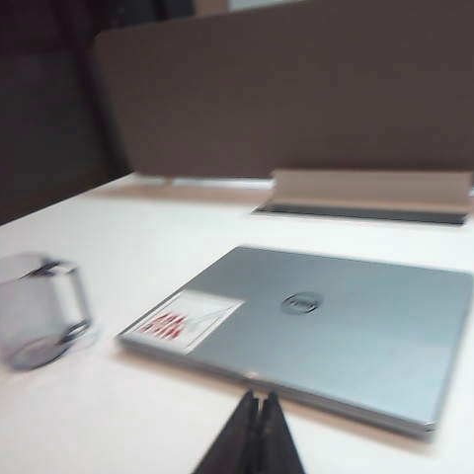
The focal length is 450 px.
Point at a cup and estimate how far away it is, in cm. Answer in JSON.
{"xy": [32, 309], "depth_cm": 44.2}
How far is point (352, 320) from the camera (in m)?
0.44
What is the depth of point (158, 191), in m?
1.03
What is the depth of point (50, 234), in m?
0.84
